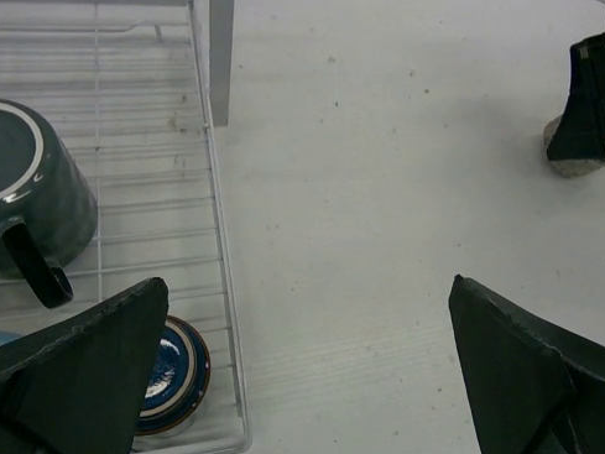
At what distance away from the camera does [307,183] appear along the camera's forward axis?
1.488ft

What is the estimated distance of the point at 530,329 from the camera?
0.316ft

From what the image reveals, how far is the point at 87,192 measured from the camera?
1.121 feet

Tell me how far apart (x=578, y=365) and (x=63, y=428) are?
9.3 cm

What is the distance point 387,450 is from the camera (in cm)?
36.0

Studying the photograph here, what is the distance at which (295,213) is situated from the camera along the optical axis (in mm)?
438

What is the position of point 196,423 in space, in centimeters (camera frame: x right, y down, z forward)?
(-7.7, 14.3, 35.3)

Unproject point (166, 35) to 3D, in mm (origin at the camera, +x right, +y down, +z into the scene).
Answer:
(-141, -199, 508)

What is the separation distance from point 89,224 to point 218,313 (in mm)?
117

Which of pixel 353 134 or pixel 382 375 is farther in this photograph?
pixel 353 134

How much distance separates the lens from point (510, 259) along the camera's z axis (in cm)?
44.5

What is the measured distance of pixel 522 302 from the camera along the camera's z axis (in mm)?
428

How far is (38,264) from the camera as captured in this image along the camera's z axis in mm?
282

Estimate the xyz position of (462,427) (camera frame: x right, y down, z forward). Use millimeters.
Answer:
(127, 159, 374)

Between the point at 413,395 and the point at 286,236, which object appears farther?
the point at 286,236

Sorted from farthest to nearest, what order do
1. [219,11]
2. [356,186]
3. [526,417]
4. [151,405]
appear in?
[356,186] > [219,11] > [151,405] > [526,417]

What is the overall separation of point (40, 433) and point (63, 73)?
1.516 feet

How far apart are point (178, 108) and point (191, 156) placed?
0.056 meters

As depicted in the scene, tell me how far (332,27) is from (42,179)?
378 millimetres

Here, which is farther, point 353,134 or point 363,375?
point 353,134

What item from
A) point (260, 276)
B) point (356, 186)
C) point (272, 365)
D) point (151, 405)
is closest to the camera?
point (151, 405)

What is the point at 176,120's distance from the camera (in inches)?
18.30

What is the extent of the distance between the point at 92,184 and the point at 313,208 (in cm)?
19.2
